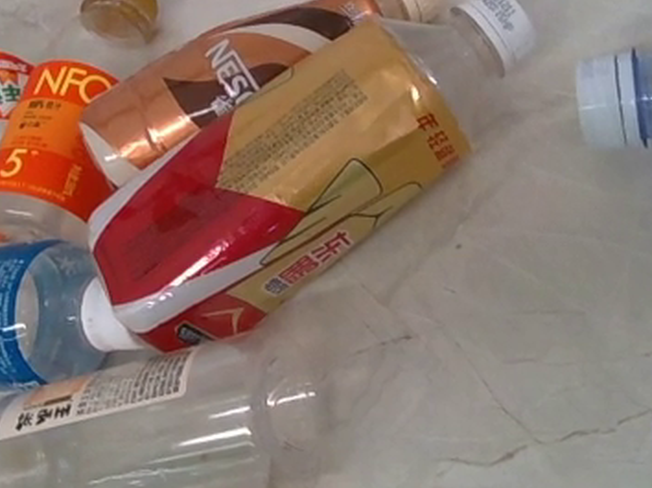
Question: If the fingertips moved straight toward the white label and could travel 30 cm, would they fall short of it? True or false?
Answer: false

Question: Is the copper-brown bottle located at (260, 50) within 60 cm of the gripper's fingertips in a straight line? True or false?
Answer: true

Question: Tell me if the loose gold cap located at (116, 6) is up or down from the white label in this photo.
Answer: up

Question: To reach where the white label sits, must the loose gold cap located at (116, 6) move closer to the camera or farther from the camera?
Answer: closer

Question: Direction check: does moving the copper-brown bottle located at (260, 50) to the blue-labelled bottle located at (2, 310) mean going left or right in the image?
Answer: left

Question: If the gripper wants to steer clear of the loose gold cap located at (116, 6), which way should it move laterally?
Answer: right

